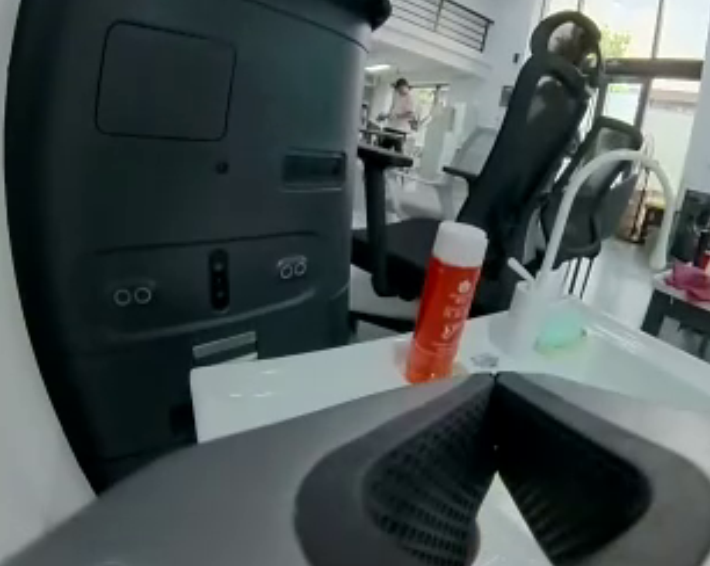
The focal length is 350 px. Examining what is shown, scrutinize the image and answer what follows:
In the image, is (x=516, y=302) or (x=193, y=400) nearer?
(x=193, y=400)

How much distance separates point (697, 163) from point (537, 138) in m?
4.02

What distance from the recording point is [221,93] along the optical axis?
0.41 metres

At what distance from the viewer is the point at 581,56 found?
1.937ft

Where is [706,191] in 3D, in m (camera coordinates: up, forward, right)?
(0.876, 2.492, 3.837)

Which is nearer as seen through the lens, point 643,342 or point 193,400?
point 193,400

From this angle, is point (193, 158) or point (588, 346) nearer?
point (193, 158)

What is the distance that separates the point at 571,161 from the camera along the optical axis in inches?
36.94

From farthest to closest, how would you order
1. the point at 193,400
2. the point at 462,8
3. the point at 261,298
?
the point at 462,8
the point at 261,298
the point at 193,400

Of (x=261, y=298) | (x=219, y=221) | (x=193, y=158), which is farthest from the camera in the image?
(x=261, y=298)

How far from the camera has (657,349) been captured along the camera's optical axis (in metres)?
0.47

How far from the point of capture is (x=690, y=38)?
2.31m

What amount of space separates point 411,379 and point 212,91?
1.391 feet

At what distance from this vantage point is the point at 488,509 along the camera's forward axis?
0.28 m

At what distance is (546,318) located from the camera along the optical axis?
536mm

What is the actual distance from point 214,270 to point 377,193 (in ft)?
1.46

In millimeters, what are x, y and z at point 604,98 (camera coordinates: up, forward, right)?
(2705, 3765, 3554)

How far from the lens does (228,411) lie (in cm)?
36.8

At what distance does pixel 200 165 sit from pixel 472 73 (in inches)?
246.89

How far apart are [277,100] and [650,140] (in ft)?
16.58

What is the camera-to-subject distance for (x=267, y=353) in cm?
60.6

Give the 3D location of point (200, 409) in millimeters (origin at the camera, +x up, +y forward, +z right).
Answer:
(-126, 366, -156)

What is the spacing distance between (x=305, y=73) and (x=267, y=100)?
7.0 cm
